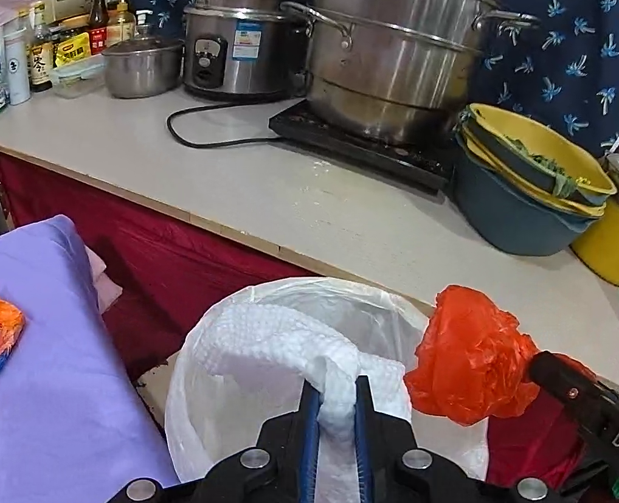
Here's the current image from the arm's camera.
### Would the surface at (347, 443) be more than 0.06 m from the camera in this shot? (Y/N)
Y

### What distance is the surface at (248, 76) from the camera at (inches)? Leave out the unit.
25.8

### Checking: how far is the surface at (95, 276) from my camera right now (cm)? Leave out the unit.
50.3

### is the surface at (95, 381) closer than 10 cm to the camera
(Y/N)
N

